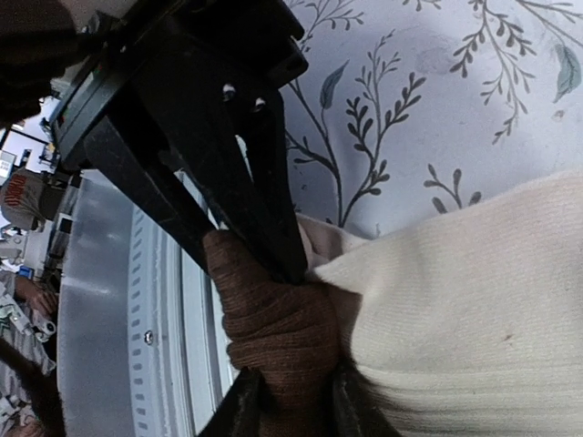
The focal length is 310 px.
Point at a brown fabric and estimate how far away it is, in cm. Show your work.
Location: (282, 327)
Endpoints: (232, 341), (335, 317)
Size in pixels = √((335 - 232)² + (341 - 317)²) = 106 px
Actual size ≈ 3.1 cm
Distance = focal length × actual size / size in pixels = 310 × 3.1 / 106 = 9.1 cm
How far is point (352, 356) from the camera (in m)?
0.085
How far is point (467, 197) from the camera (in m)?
0.087
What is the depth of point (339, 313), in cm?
9.1
